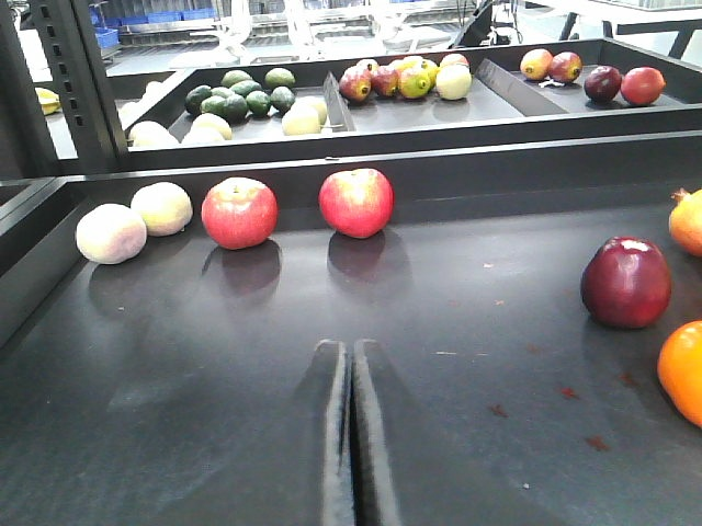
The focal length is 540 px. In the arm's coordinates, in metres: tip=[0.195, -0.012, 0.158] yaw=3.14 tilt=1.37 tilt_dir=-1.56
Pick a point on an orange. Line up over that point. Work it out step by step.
Orange: pixel (686, 374)
Spot straight below the gripper: below the picture
Offset right in the picture ≈ 0.247 m
Offset up in the picture ≈ 0.206 m
Picture right, in the arm's axes = (cos(yaw), sin(yaw)) = (cos(3.14), sin(3.14)) = (-1.000, 0.002)
Picture up, in the arm's axes = (-sin(yaw), cos(yaw)) = (-0.002, -1.000)
Move = offset right × picture right + offset up × picture up = 0.247 × (-1.000, 0.002) + 0.206 × (-0.002, -1.000) = (-0.247, -0.206) m
Goal = tip + move = (0.195, -0.012) + (-0.247, -0.206) = (-0.052, -0.218) m
Length of the move = √((-0.247)² + (-0.206)²) = 0.322 m
Already lined up (within 0.02 m)? 0.322 ≥ 0.02, so no
